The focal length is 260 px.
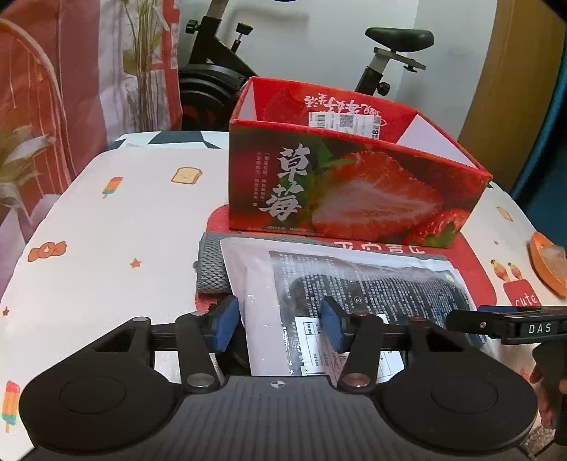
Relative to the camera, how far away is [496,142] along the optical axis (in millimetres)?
569

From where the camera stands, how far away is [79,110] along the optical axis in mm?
299

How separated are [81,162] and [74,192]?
7.2cm

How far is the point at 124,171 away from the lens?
1.174 ft

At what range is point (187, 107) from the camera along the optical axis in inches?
32.01

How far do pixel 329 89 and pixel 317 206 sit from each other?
23.8 centimetres

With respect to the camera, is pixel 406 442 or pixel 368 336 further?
pixel 368 336

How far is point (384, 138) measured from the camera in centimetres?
43.1

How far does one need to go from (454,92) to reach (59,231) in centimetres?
106.2

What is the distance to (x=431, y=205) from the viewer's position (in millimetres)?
267

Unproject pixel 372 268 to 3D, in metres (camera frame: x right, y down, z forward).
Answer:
(0.071, 0.022, 0.191)

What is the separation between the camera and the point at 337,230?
294mm

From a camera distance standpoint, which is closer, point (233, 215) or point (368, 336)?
point (368, 336)

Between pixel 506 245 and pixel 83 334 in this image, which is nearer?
pixel 83 334

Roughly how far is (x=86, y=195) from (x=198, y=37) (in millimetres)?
683

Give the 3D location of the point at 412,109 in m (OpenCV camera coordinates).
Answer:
(0.240, -0.233, 0.389)

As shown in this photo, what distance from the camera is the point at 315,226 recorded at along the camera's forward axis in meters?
0.291
